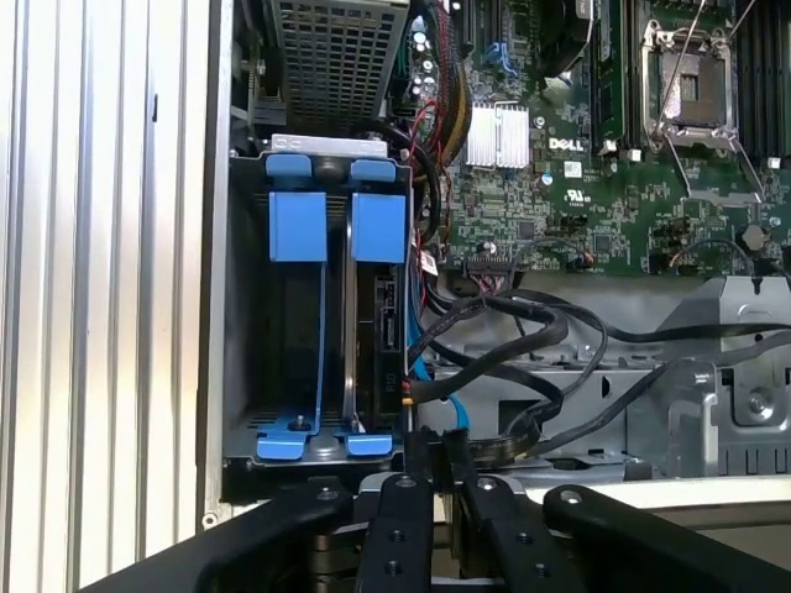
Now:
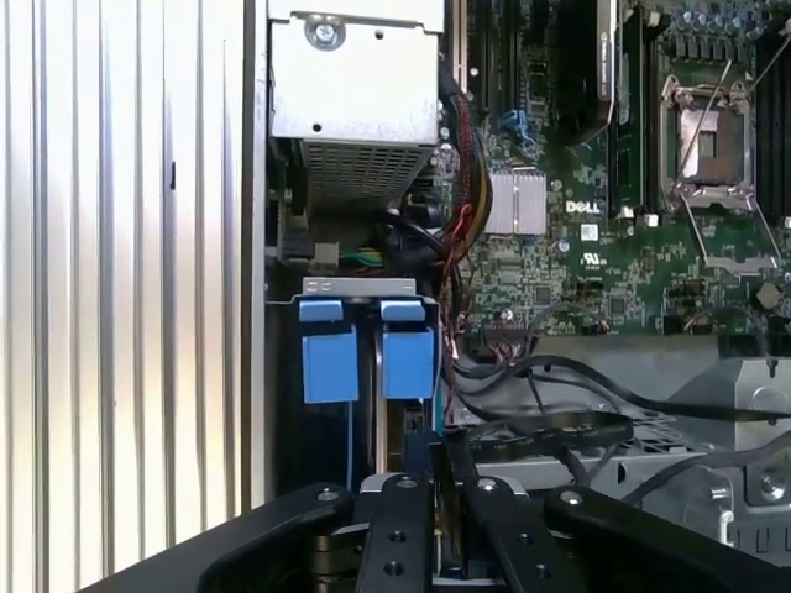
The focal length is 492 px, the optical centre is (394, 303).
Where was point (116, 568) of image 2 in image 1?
[84, 500]
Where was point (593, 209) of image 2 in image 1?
[577, 147]
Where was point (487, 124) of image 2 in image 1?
[470, 60]
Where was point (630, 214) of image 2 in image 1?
[613, 147]
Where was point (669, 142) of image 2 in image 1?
[651, 84]
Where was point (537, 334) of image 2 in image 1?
[520, 268]
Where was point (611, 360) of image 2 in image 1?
[597, 299]
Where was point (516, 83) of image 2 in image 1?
[498, 17]
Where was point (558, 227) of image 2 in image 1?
[541, 163]
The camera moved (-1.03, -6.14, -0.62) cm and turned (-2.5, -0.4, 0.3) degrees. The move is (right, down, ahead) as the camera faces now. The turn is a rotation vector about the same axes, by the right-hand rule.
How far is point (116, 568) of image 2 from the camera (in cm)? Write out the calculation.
Match in image 1: (84, 500)
Lens distortion: small
Corrected for the turn = (84, 500) rotated by (2.5, 0.4, -0.3) degrees = (95, 476)
Shift in y = 476 - 568 = -92 px
Pixels from centre = 476 - 303 = 173 px
Depth = (focal length · move down - pixels from centre · move ahead) / shift = (492 · (-6.14) - 173 · (-0.62)) / (-92) = (-3020.88 - (-107.26)) / (-92) = -2913.62 / (-92) = 31.7 cm
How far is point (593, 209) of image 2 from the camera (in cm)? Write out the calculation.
Match in image 1: (577, 147)
Lens distortion: small
Corrected for the turn = (577, 147) rotated by (2.5, 0.4, -0.3) degrees = (583, 122)
Shift in y = 122 - 209 = -87 px
Pixels from centre = 122 - 303 = -181 px
Depth = (focal length · move down - pixels from centre · move ahead) / shift = (492 · (-6.14) - (-181) · (-0.62)) / (-87) = (-3020.88 - 112.22) / (-87) = -3133.1 / (-87) = 36.0 cm
